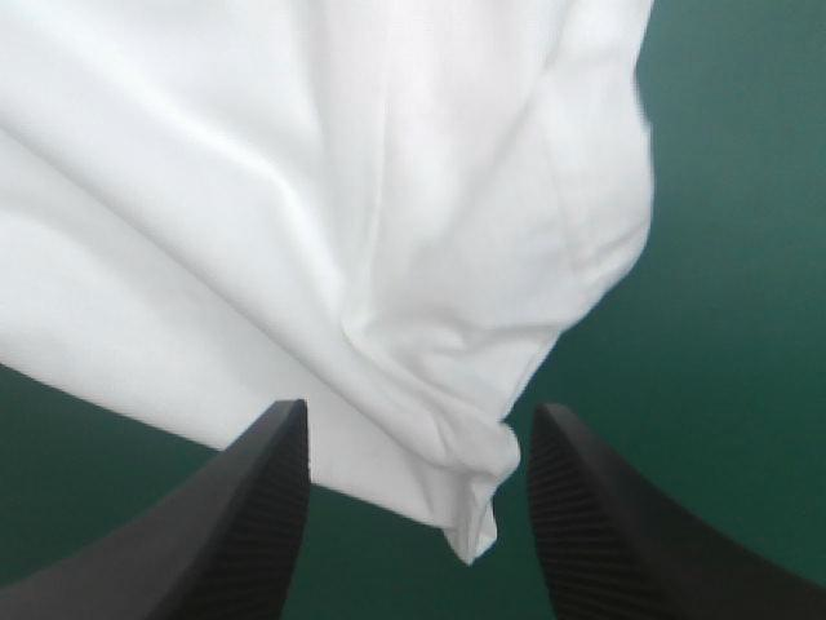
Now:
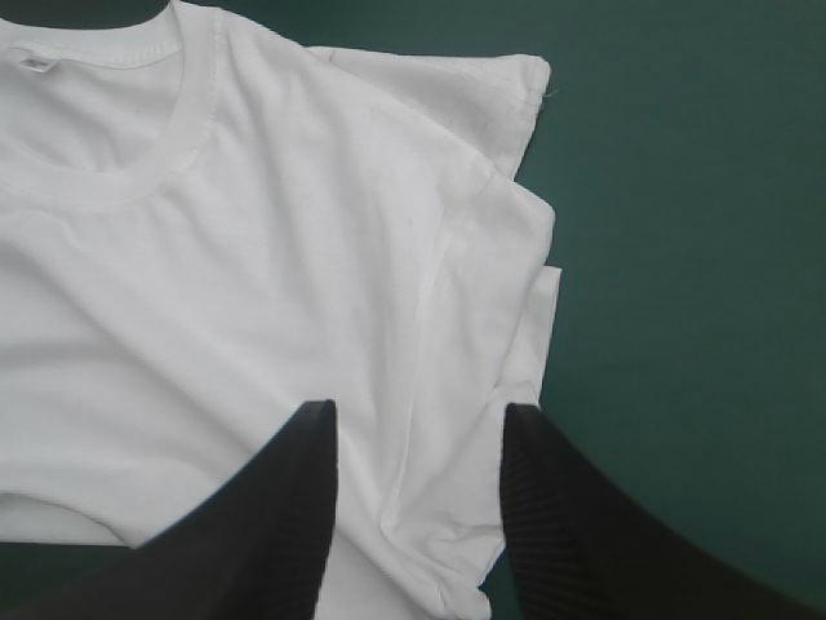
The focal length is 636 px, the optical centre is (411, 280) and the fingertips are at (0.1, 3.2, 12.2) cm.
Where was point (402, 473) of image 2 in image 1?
[373, 237]
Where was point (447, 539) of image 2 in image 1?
[450, 349]
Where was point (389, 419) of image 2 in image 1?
[346, 145]
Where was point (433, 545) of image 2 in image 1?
[427, 359]
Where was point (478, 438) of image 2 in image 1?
[507, 171]
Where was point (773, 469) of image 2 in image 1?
out of view
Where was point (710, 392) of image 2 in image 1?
out of view
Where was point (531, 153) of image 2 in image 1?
out of view
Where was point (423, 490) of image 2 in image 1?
[411, 267]
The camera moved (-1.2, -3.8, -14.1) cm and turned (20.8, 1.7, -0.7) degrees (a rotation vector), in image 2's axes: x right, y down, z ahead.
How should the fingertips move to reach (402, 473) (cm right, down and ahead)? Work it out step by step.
Same point in image 1: (373, 237)
Lens distortion: small
With the camera's turn undone = (373, 237) rotated by (-20.8, -1.7, 0.7) degrees = (351, 473)
Parallax in x = 351 - 402 = -51 px
Pixels from centre = 351 - 411 = -60 px
Depth = (focal length * move right - pixels from centre * move ahead) / parallax = (636 * (-1.2) - (-60) * (-14.1)) / (-51) = (-763.2 - 846) / (-51) = -1609.2 / (-51) = 31.6 cm
Right of the camera = (x - centre x) * depth / focal length = (402 - 411) * 31.6 / 636 = -0.4 cm
Down from the camera = (y - centre y) * depth / focal length = (473 - 280) * 31.6 / 636 = 9.6 cm
Offset = (right, down, depth) - fingertips = (-0.4, 9.6, 31.6) - (0.1, 3.2, 12.2) = (-0.5, 6.4, 19.4) cm
Between the fingers? no
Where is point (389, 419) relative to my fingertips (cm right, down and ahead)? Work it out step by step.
Same point in image 1: (346, 145)
Lens distortion: small
With the camera's turn undone = (346, 145) rotated by (-20.8, -1.7, 0.7) degrees = (328, 378)
Parallax in x = 328 - 389 = -61 px
Pixels from centre = 328 - 411 = -83 px
Depth = (focal length * move right - pixels from centre * move ahead) / parallax = (636 * (-1.2) - (-83) * (-14.1)) / (-61) = (-763.2 - 1170.3) / (-61) = -1933.5 / (-61) = 31.7 cm
Right of the camera = (x - centre x) * depth / focal length = (389 - 411) * 31.7 / 636 = -1.1 cm
Down from the camera = (y - centre y) * depth / focal length = (419 - 280) * 31.7 / 636 = 6.9 cm
Offset = (right, down, depth) - fingertips = (-1.1, 6.9, 31.7) - (0.1, 3.2, 12.2) = (-1.2, 3.7, 19.5) cm
Between the fingers? no
